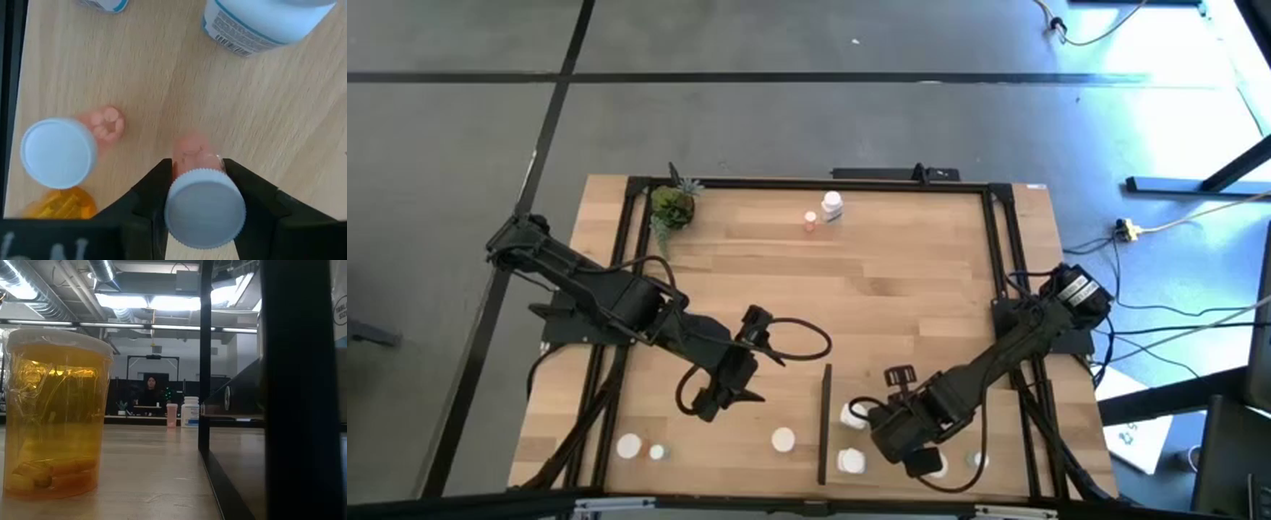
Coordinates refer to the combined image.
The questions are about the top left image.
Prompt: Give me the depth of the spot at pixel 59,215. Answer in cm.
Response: 13 cm

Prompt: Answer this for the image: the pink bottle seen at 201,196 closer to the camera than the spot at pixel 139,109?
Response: yep

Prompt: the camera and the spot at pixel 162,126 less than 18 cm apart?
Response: yep

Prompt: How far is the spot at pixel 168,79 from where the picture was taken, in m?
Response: 0.14 m

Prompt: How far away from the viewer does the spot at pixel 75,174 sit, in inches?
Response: 3 in

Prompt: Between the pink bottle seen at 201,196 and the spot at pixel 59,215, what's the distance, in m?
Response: 0.10 m

